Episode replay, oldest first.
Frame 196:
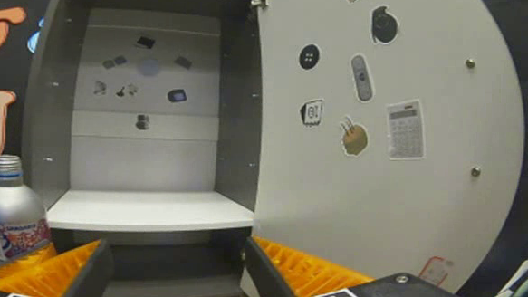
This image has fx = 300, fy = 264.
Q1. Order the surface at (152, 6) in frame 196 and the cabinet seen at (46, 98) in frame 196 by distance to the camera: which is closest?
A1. It's the cabinet seen at (46, 98) in frame 196.

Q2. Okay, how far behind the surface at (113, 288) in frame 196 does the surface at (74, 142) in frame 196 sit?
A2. Around 90 mm deeper.

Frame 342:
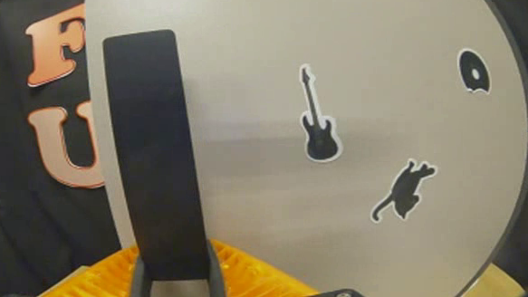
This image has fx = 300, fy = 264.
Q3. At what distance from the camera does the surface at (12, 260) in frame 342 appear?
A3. Approximately 556 mm.

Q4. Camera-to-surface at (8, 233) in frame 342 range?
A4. I'd estimate 575 mm.

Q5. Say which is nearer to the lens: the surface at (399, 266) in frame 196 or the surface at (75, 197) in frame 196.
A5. It's the surface at (399, 266) in frame 196.

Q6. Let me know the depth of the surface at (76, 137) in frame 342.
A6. Close to 707 mm.

